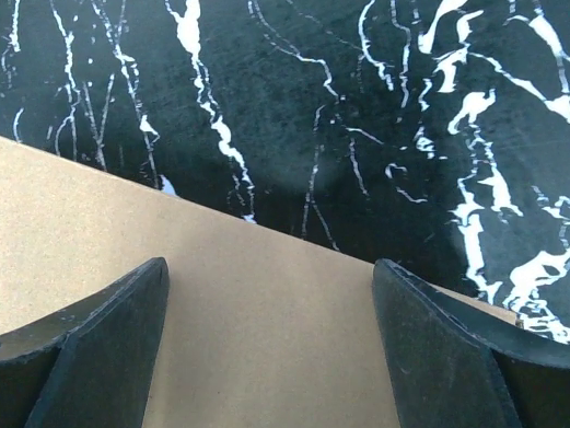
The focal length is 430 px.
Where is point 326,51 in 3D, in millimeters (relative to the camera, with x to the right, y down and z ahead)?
(19, -74, 196)

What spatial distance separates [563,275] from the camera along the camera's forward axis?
18.7 centimetres

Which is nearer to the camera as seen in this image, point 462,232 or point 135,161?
point 462,232

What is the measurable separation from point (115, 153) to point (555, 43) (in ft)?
0.683

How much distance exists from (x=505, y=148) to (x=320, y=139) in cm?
8.1

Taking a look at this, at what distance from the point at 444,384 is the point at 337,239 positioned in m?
0.116

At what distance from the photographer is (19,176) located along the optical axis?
0.555 feet

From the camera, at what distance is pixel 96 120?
220 mm

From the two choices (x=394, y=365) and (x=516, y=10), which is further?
(x=516, y=10)

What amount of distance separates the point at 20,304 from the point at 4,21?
0.532 ft

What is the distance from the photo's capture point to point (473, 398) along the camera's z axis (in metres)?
0.077

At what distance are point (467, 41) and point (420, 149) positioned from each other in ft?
0.162

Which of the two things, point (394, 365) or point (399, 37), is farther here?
point (399, 37)

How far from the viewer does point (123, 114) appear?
0.711 feet

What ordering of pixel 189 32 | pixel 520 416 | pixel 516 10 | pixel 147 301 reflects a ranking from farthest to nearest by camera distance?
pixel 189 32, pixel 516 10, pixel 147 301, pixel 520 416

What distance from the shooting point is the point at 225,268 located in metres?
0.156

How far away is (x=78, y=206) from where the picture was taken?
164 mm

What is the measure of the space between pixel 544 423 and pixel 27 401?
0.245ft

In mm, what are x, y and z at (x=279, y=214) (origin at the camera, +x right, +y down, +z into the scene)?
(-3, 0, 207)

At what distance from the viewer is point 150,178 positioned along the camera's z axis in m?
0.218

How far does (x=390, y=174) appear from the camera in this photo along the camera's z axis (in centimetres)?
19.6

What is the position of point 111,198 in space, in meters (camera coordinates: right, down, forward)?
(-0.068, -0.006, 0.165)

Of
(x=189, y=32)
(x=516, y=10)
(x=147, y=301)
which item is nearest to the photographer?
(x=147, y=301)
